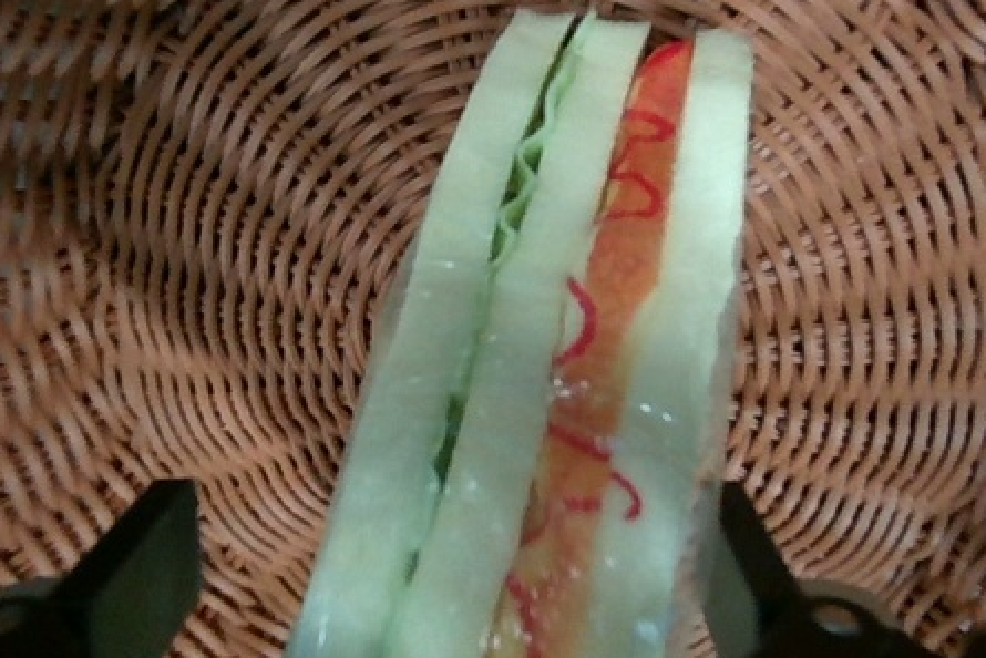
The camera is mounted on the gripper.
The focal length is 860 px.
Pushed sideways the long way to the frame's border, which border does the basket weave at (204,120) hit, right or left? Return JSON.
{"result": "right"}
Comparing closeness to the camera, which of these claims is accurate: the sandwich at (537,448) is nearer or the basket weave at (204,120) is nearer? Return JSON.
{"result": "the sandwich is nearer"}
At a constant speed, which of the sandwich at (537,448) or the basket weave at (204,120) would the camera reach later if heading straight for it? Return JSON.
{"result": "the basket weave"}
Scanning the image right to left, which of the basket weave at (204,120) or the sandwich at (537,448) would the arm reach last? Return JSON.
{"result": "the basket weave"}
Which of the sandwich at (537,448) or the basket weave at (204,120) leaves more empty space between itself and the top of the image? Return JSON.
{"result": "the sandwich"}
